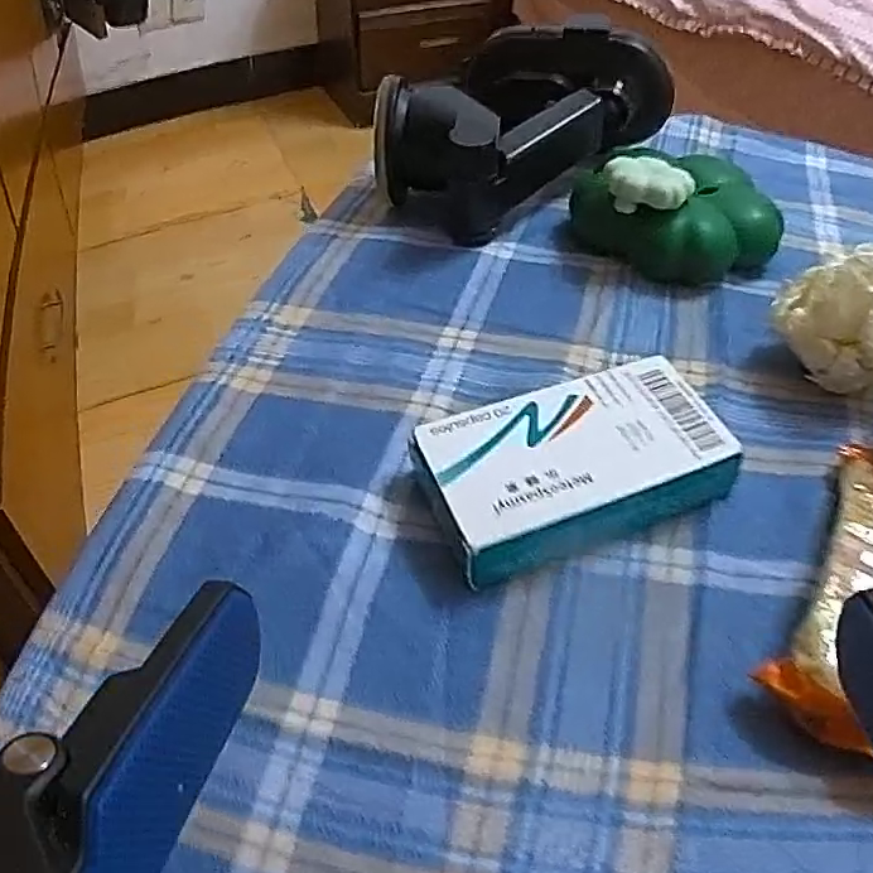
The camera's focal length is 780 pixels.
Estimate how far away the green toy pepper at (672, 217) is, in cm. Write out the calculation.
Actual size ≈ 9.5 cm
Endpoints: (571, 206), (783, 229)
Apparent size = sqrt((783 - 571)^2 + (229 - 206)^2) = 213 px
Depth = focal length * actual size / apparent size = 780 * 9.5 / 213 = 34.8 cm
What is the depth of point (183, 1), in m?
1.609
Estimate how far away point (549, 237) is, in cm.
34.9
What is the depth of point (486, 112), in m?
0.333
